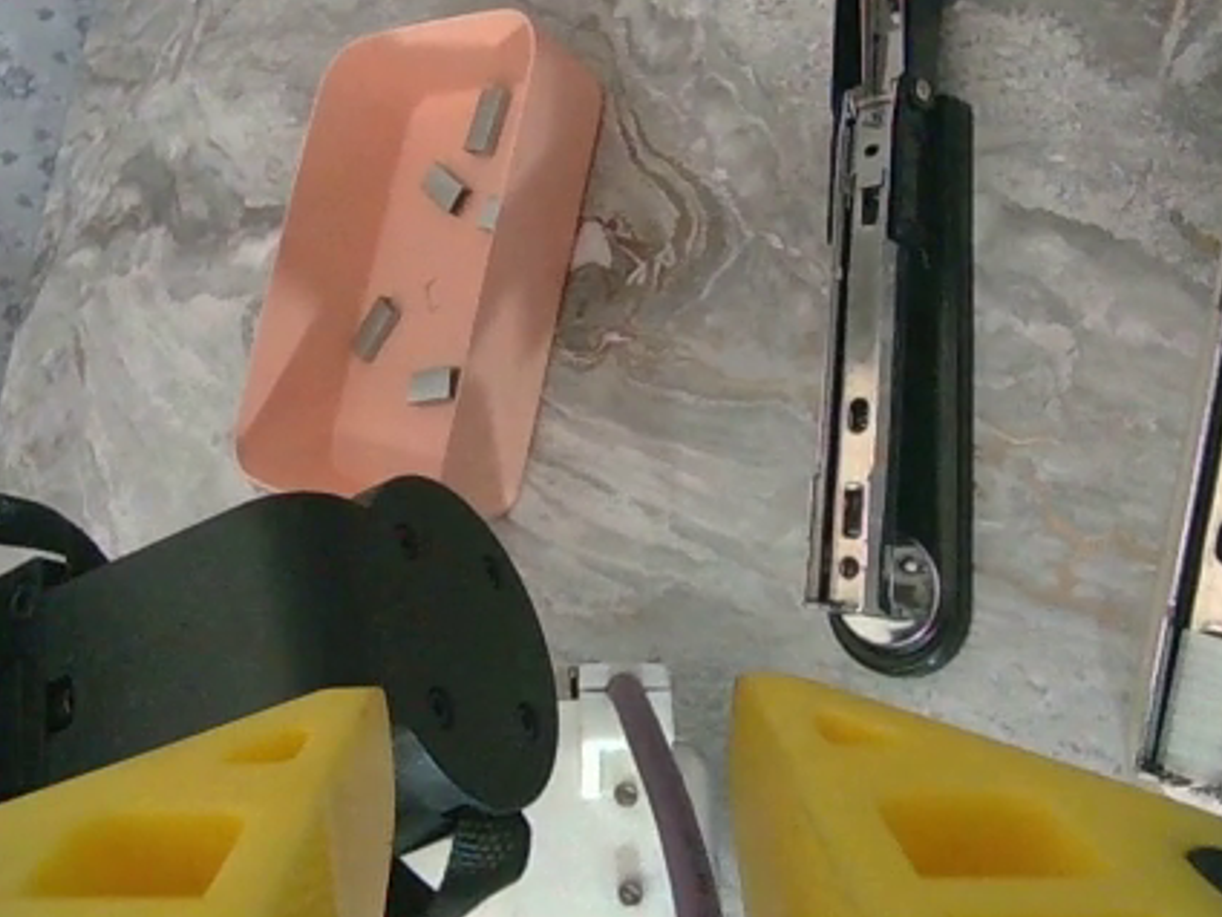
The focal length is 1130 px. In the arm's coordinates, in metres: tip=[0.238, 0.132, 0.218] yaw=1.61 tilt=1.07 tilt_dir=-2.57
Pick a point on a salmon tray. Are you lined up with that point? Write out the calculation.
Salmon tray: pixel (301, 399)
Spot straight below the gripper: (1201, 757)
Gap right in the picture ≈ -0.307 m
Gap up in the picture ≈ 0.149 m
Picture right, in the arm's axes = (cos(yaw), sin(yaw)) = (cos(1.61), sin(1.61)) = (-0.039, 0.999)
Picture up, in the arm's axes = (-sin(yaw), cos(yaw)) = (-0.999, -0.039)
Move = gap right × picture right + gap up × picture up = -0.307 × (-0.039, 0.999) + 0.149 × (-0.999, -0.039) = (-0.137, -0.313) m
Target = tip + move = (0.238, 0.132) + (-0.137, -0.313) = (0.101, -0.181) m
Distance to move = √((-0.137)² + (-0.313)²) = 0.342 m
Lined up (within 0.02 m)? 0.342 ≥ 0.02, so no
